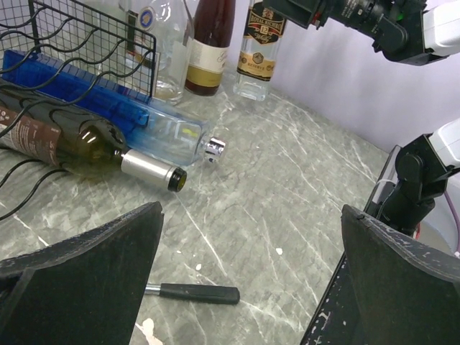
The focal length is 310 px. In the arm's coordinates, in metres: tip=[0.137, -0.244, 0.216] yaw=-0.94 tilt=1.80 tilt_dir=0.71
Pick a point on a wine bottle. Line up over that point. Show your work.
Wine bottle: pixel (60, 134)
Going straight down, the gripper lands: below the image
Gap right in the image ~ -0.183 m
Gap up in the image ~ 0.175 m
Image right, in the arm's axes = (cos(yaw), sin(yaw)) = (cos(-0.94), sin(-0.94)) = (0.590, -0.808)
Image up, in the arm's axes = (-sin(yaw), cos(yaw)) = (0.808, 0.590)
Move = gap right * image right + gap up * image up = -0.183 * (0.590, -0.808) + 0.175 * (0.808, 0.590) = (0.033, 0.251) m
Goal = tip + move = (0.137, -0.244) + (0.033, 0.251) = (0.170, 0.007) m
Distance to move = sqrt(0.033**2 + 0.251**2) = 0.253 m
Lined up to begin with (within 0.02 m)? 0.253 >= 0.02, so no
